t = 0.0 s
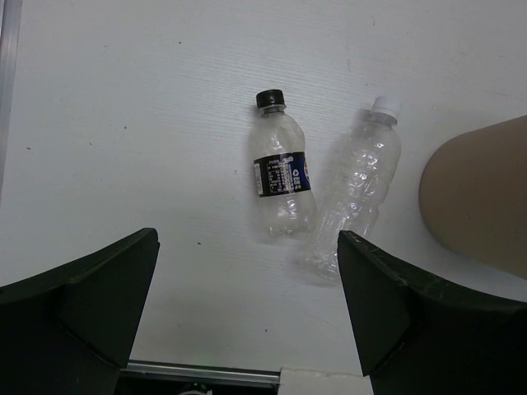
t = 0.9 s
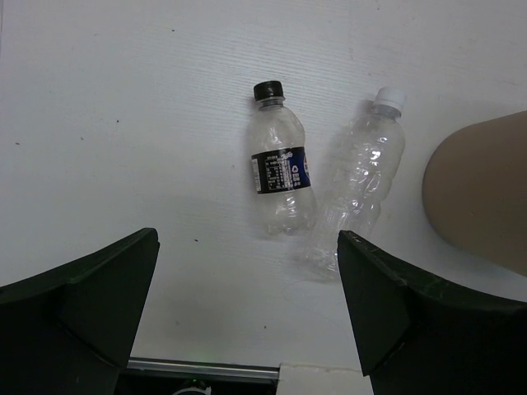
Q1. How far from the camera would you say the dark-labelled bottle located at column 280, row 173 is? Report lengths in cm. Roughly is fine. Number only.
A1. 31

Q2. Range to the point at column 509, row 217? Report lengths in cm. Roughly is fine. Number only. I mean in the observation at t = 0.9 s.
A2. 27

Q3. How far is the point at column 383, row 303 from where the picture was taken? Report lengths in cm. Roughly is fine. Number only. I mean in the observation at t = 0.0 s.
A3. 9

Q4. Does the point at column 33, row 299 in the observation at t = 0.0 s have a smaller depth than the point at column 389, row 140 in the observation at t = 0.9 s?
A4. yes

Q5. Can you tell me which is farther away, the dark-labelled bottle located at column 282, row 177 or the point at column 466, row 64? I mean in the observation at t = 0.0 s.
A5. point at column 466, row 64

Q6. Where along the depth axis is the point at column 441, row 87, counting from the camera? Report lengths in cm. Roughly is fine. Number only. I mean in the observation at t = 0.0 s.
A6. 40

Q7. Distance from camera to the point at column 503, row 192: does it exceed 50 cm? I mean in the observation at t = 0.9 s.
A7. no

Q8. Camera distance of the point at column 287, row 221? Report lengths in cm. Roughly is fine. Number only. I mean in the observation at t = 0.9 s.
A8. 33

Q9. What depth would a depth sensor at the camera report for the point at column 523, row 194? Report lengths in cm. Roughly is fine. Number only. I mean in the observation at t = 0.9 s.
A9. 25

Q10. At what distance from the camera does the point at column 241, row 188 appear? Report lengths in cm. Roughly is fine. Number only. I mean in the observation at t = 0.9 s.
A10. 37

